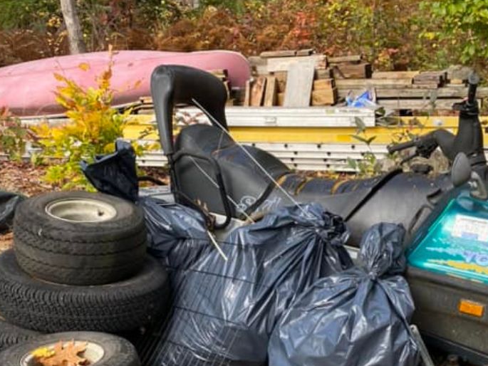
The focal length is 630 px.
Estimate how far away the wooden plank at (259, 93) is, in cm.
798.8
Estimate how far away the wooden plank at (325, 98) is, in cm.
775.4
